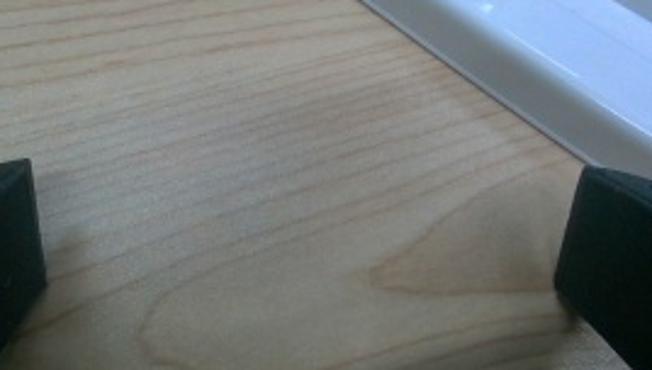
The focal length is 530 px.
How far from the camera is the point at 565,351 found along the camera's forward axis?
103 mm

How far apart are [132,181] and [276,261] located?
33 mm

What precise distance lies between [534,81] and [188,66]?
0.243 ft

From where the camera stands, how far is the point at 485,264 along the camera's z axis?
107mm

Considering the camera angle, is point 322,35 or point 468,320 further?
point 322,35

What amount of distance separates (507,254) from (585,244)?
23mm

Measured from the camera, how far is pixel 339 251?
104mm

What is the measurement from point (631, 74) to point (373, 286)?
2.72 inches

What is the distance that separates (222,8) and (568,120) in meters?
0.080

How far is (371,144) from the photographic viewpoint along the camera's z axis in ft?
0.373

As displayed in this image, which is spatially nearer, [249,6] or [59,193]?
[59,193]

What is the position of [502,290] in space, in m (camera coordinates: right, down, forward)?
(0.033, 0.020, 0.106)

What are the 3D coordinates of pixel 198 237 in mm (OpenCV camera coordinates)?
(-25, 10, 101)

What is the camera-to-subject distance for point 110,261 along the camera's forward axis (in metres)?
0.097

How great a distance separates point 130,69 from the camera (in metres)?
0.113

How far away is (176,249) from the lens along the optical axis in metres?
0.100

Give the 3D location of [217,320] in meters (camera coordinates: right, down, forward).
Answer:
(-0.020, 0.025, 0.096)

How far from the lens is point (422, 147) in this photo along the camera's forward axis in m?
0.115

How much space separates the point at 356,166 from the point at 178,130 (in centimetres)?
3.8

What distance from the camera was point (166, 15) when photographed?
119 millimetres
